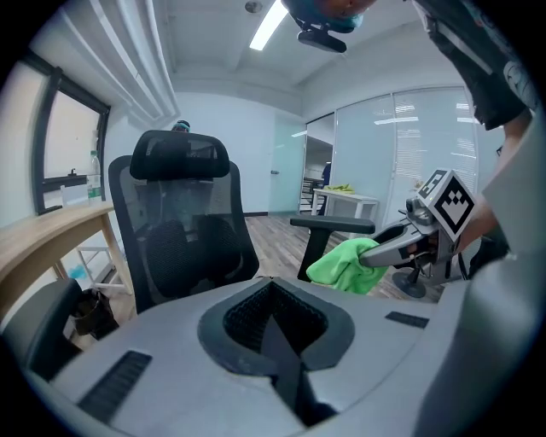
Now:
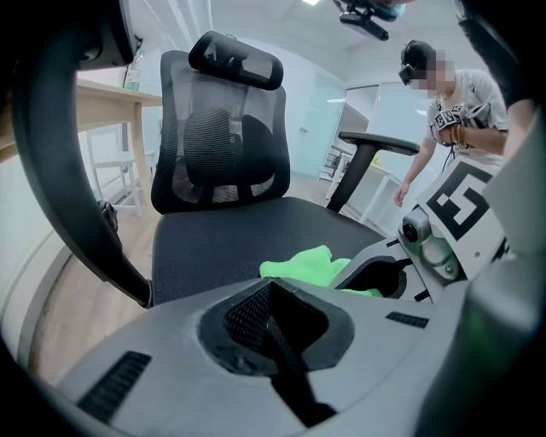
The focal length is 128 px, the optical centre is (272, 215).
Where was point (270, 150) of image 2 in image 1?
[229, 244]
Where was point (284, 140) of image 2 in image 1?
[243, 226]
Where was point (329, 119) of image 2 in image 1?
[296, 155]
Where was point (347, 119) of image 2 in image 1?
[313, 147]
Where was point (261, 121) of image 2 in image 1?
[217, 214]
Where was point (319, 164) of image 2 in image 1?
[296, 199]
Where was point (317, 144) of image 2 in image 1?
[290, 181]
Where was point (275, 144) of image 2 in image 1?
[235, 234]
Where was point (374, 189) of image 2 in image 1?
[352, 213]
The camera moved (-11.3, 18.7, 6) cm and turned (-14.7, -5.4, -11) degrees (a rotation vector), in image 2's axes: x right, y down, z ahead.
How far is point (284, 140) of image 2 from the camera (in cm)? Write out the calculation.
Match in image 1: (243, 226)
Lens distortion: too large to triangulate
Estimated depth ≈ 46.3 cm
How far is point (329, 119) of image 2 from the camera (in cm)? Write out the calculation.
Match in image 1: (296, 155)
Lens distortion: too large to triangulate
Estimated depth ≈ 251.6 cm
